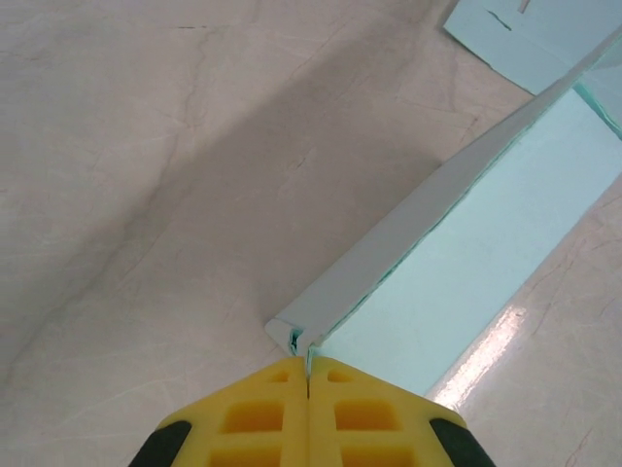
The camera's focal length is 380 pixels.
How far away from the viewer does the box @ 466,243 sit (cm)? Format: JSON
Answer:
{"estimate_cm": 12.5}
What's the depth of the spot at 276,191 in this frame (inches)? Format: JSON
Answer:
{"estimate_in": 9.1}
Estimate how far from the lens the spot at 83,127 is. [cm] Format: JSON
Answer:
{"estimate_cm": 22.1}
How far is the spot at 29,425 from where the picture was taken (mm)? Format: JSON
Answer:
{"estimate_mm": 188}
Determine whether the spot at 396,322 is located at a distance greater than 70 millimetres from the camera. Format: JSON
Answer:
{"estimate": true}
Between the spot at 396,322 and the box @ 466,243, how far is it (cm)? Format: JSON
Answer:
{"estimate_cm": 3.6}
